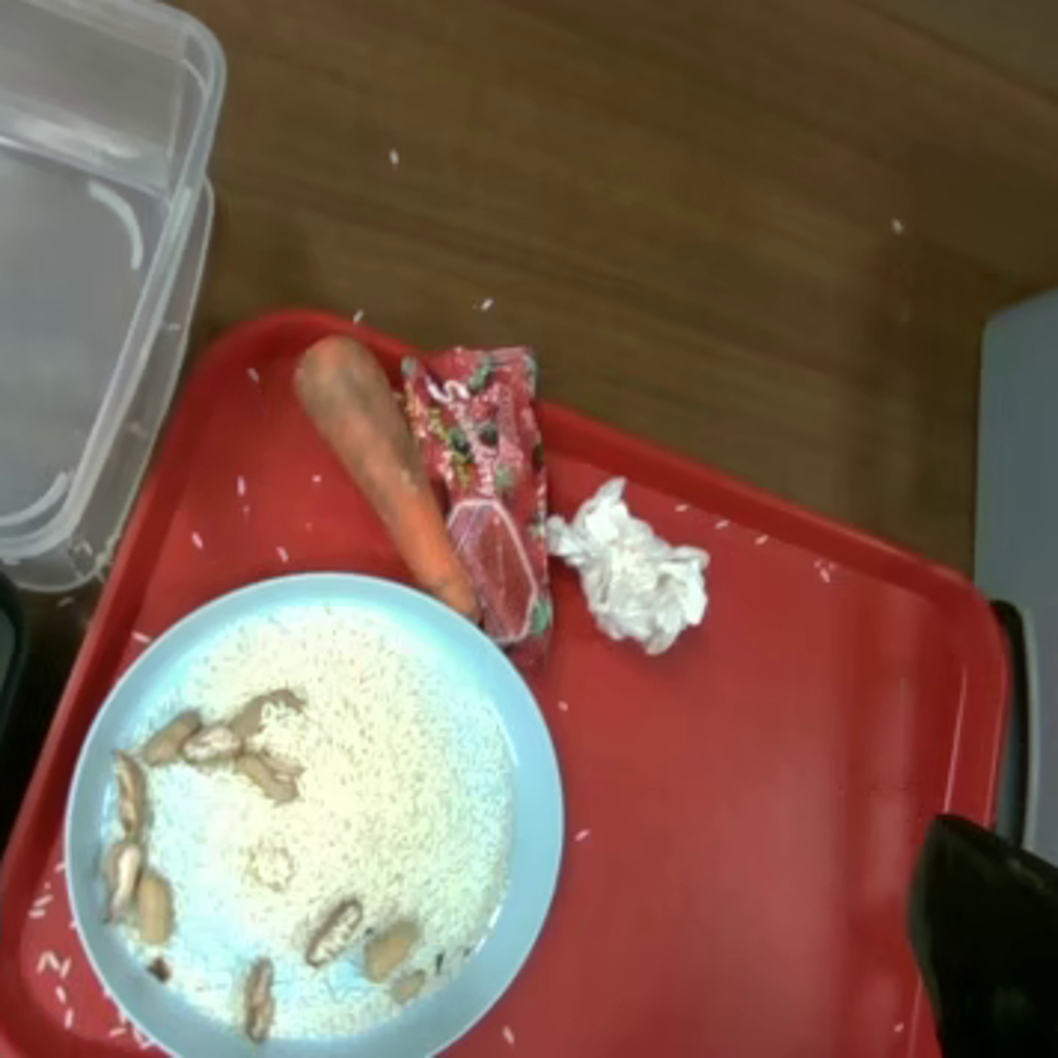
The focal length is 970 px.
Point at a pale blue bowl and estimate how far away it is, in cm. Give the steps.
Position in the image: (156, 1014)
Edges: (66, 815), (563, 815)
Size in the image = 563 - 66 = 497 px
True size ≈ 18.6 cm
Distance from the camera = focal length * true size / size in the image = 970 * 18.6 / 497 = 36.3 cm
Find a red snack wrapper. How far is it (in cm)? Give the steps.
Position in the image: (465, 387)
Edges: (467, 350), (492, 638)
Size in the image = sqrt((492 - 467)^2 + (638 - 350)^2) = 289 px
True size ≈ 11.9 cm
Distance from the camera = focal length * true size / size in the image = 970 * 11.9 / 289 = 39.9 cm
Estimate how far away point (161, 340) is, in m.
0.383
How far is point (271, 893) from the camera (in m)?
0.356
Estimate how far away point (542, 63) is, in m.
0.467
